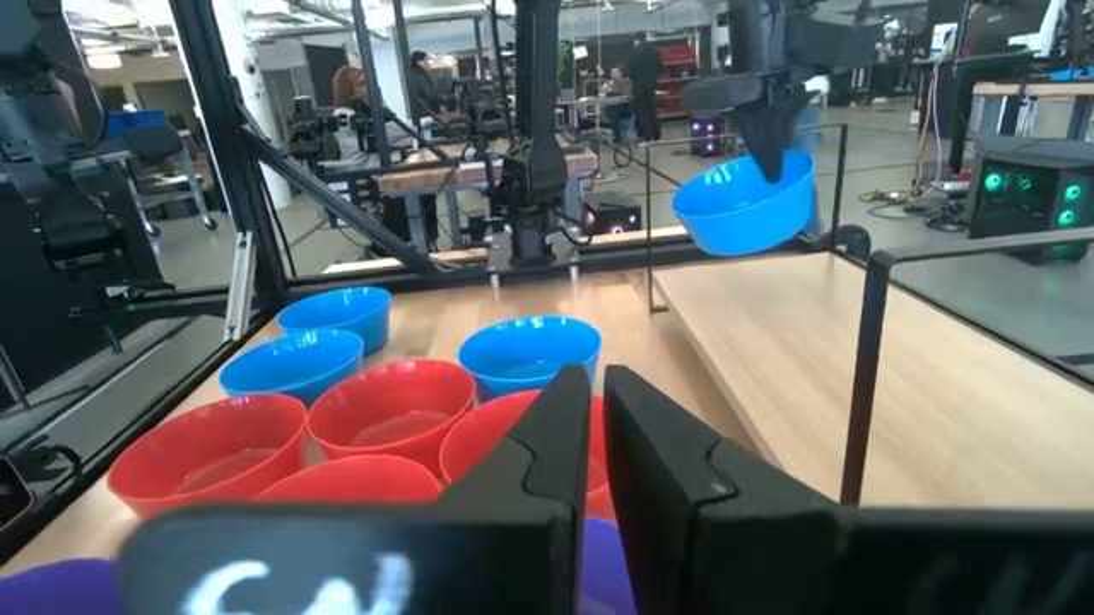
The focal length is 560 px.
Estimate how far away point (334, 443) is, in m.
0.39
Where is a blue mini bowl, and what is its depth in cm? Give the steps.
Location: (305, 361)
Edges: (226, 367), (358, 367)
Size in pixels = 358 - 226 = 132 px
True size ≈ 11.5 cm
Distance = focal length · true size / size in pixels = 560 · 11.5 / 132 = 48.8 cm
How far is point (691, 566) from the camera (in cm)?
6.3
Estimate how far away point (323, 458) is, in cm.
39.0
